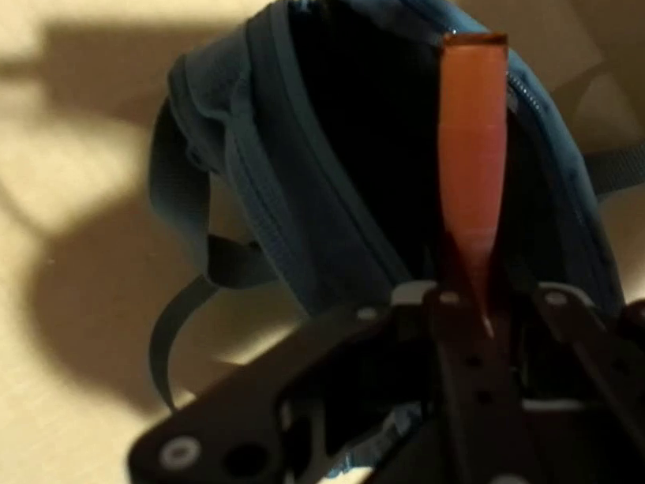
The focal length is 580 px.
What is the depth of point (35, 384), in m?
0.33
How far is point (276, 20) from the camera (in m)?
0.19
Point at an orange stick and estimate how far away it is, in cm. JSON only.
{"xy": [474, 52], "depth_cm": 14.3}
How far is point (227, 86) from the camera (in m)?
0.19
